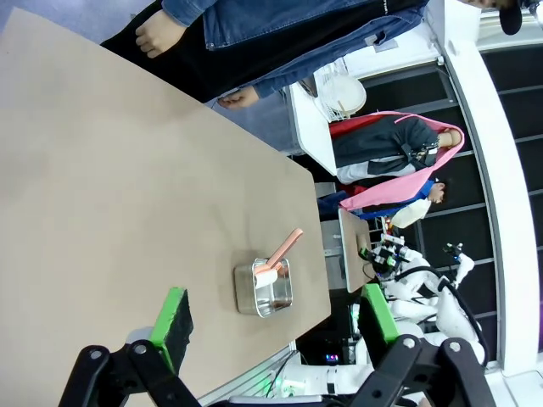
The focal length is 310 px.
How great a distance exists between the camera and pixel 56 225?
0.316 metres

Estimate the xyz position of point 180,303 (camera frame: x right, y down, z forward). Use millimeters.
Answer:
(-46, 48, 147)

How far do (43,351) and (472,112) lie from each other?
16.951ft

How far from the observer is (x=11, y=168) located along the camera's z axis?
0.874ft

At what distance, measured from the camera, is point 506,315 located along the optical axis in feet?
10.878

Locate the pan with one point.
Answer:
(265, 290)

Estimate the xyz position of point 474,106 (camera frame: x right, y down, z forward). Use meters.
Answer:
(3.130, -1.564, 3.836)

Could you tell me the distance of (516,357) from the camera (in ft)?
10.122

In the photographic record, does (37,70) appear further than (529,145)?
No

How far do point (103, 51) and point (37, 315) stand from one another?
1.338 ft

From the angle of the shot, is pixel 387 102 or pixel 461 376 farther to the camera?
pixel 387 102

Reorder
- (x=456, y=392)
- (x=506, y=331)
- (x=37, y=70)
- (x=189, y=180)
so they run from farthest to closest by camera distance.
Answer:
(x=506, y=331)
(x=189, y=180)
(x=37, y=70)
(x=456, y=392)

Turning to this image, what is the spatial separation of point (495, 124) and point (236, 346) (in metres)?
4.890

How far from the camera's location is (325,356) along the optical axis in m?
2.628

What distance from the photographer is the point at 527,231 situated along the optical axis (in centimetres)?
332.6

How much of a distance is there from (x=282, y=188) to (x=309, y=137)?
51.6cm

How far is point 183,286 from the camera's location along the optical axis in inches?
19.81

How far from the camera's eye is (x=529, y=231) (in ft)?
10.836
